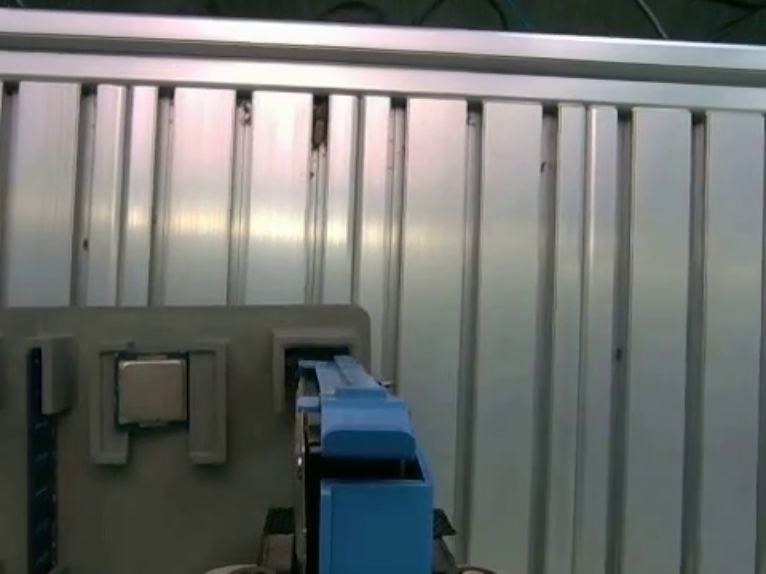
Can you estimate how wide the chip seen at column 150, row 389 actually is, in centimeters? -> Roughly 3.2 cm.
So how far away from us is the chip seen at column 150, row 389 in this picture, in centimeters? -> Roughly 30.3 cm.
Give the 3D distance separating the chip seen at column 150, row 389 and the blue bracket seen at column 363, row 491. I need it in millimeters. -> Roughly 208 mm.
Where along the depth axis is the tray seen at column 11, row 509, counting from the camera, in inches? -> Roughly 12.2 in.
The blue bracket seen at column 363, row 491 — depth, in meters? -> Roughly 0.115 m.
